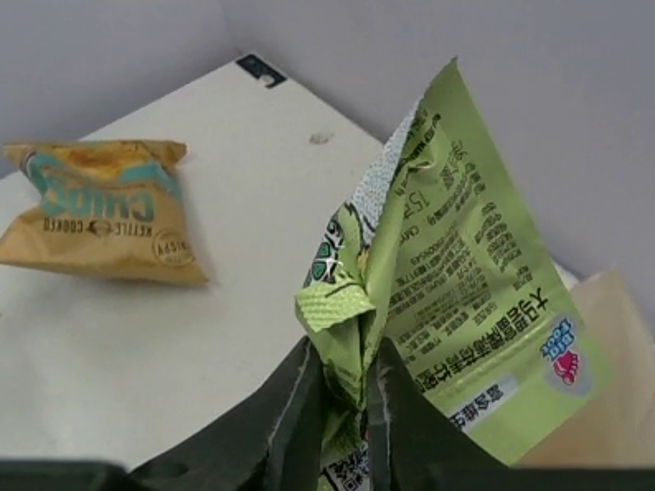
[INFO] range to the point at (409,238): 6 in.
[INFO] nearer to lens (the point at (388,173) / the point at (47,191)): The point at (388,173).
[INFO] the point at (447,241)/the point at (167,391) closer to camera: The point at (447,241).
[INFO] estimated depth of the point at (292,81): 38 in.
[INFO] viewer distance to the point at (528,394): 7 in.
